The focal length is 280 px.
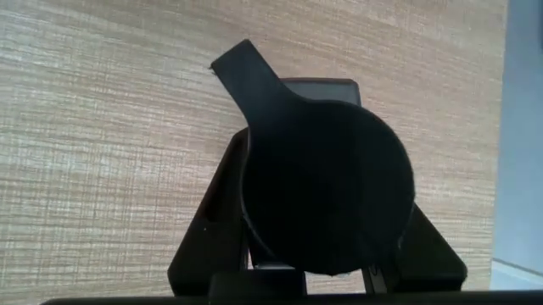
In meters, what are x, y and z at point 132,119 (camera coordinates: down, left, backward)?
(-0.017, 0.080, -0.160)

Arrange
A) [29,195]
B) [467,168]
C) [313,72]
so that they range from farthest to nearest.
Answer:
[467,168] > [313,72] > [29,195]

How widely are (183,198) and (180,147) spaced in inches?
1.22

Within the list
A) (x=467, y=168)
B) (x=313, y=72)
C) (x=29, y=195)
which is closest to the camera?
(x=29, y=195)

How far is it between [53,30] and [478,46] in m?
0.329

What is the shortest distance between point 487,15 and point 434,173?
0.165m

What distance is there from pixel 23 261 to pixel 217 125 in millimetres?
125

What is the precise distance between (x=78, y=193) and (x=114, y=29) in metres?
0.095

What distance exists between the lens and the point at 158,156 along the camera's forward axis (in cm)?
16.4

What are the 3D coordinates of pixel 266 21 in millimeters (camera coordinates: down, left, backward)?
(-87, 2, -189)

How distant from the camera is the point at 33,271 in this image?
0.144 meters

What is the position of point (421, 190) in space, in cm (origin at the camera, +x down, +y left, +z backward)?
(3.4, -12.4, -22.6)

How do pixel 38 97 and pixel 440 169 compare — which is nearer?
pixel 38 97

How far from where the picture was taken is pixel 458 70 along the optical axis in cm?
24.4

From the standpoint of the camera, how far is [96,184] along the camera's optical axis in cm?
15.3

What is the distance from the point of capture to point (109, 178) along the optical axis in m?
0.156

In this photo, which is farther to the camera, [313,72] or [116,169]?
[313,72]

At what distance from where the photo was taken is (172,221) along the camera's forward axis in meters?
0.165

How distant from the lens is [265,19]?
0.618ft

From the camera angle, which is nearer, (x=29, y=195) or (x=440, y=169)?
(x=29, y=195)

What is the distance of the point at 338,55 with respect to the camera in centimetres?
20.6

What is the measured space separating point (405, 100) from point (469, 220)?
12.6cm

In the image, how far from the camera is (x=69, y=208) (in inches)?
5.88
